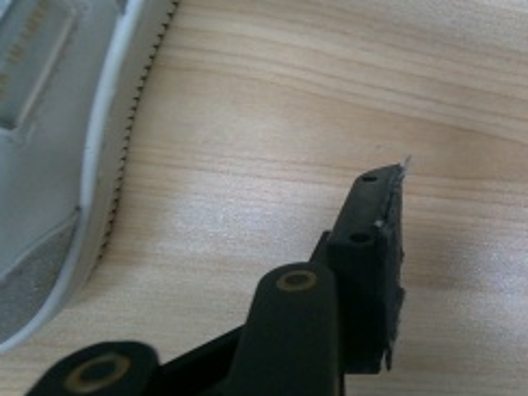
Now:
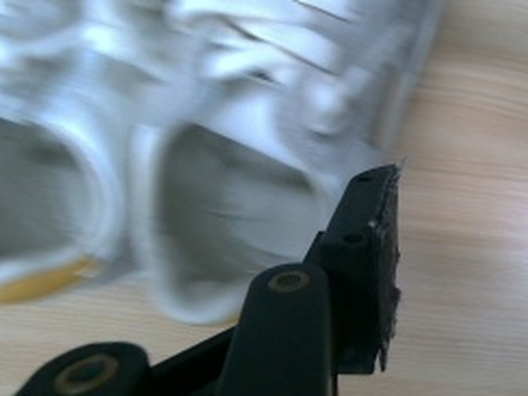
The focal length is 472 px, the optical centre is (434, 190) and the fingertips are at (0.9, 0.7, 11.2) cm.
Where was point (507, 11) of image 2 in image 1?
out of view
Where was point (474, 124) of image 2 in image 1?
[268, 105]
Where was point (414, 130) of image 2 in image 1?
[179, 112]
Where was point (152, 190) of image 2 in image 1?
out of view
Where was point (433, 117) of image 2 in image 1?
[207, 94]
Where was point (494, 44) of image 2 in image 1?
out of view
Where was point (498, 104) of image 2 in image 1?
[301, 78]
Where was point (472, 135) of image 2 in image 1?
[266, 120]
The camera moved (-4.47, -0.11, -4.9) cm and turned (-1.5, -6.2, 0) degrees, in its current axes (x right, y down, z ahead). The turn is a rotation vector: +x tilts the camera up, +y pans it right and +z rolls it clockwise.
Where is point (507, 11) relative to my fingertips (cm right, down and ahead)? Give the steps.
Same point in image 1: out of view, so can't triangulate
Depth: about 16.6 cm
Right of the camera = (x - centre x) * depth / focal length = (507 - 434) * 16.6 / 472 = 2.6 cm
Down from the camera = (y - centre y) * depth / focal length = (11 - 190) * 16.6 / 472 = -6.3 cm
From the fingertips = (right, down, depth) - fingertips = (2.6, -6.3, 16.6) - (0.9, 0.7, 11.2) = (1.7, -7.0, 5.4) cm
Would the fingertips close on that exact spot? no
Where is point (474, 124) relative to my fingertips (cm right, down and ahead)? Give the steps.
Same point in image 1: (268, 105)
Lens distortion: small
Corrected for the turn = (268, 105) rotated by (1.5, 6.2, 0) degrees = (323, 95)
Disparity in x = 323 - 474 = -151 px
Pixels from centre = 323 - 434 = -111 px
Depth = (focal length * move right - pixels from centre * move ahead) / disparity = (472 * (-4.47) - (-111) * (-4.9)) / (-151) = (-2109.84 - 543.9) / (-151) = -2653.74 / (-151) = 17.6 cm
Right of the camera = (x - centre x) * depth / focal length = (474 - 434) * 17.6 / 472 = 1.5 cm
Down from the camera = (y - centre y) * depth / focal length = (124 - 190) * 17.6 / 472 = -2.5 cm
From the fingertips = (right, down, depth) - fingertips = (1.5, -2.5, 17.6) - (0.9, 0.7, 11.2) = (0.6, -3.2, 6.4) cm
Would the fingertips close on that exact spot? no
